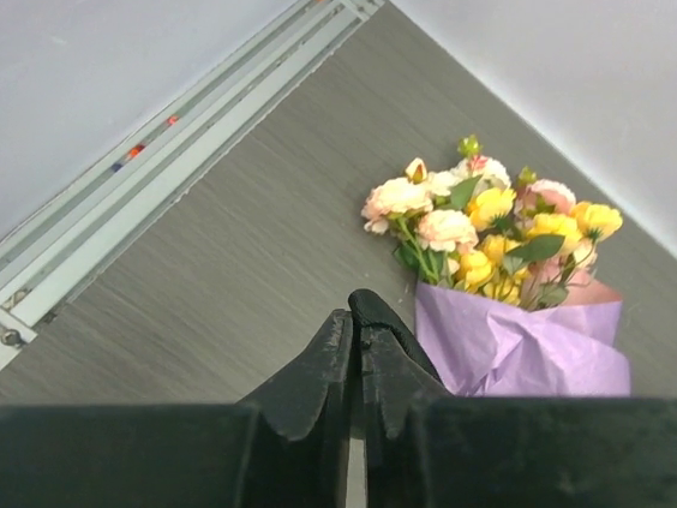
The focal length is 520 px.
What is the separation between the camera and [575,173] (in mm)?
775

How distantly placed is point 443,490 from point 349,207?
56.1cm

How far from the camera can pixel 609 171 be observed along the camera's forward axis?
2.559 feet

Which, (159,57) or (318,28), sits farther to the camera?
(318,28)

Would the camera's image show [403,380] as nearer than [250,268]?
Yes

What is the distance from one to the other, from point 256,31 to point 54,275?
393 millimetres

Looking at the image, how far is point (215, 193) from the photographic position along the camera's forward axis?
532 millimetres

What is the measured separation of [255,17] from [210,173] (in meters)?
0.23

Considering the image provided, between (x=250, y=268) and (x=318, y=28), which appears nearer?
(x=250, y=268)

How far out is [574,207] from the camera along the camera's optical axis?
0.60 metres

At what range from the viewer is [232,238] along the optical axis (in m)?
0.52

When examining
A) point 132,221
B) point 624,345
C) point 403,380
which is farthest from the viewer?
point 624,345

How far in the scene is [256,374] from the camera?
478 millimetres

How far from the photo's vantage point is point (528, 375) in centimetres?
49.7

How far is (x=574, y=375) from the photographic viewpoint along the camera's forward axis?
1.578ft

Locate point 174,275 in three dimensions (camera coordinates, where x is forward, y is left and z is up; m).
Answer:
(0.484, 0.150, -0.020)

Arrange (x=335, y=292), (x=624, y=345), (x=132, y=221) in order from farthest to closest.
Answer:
(x=624, y=345) > (x=335, y=292) > (x=132, y=221)

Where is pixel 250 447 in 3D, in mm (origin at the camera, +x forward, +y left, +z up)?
(38, 6, -14)

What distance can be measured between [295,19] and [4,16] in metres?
0.44

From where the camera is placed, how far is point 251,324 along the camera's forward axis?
494 millimetres

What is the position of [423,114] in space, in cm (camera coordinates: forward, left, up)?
(69.2, -11.4, 18.5)

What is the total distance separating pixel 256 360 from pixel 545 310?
29.2 cm

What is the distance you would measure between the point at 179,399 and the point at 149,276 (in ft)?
0.37
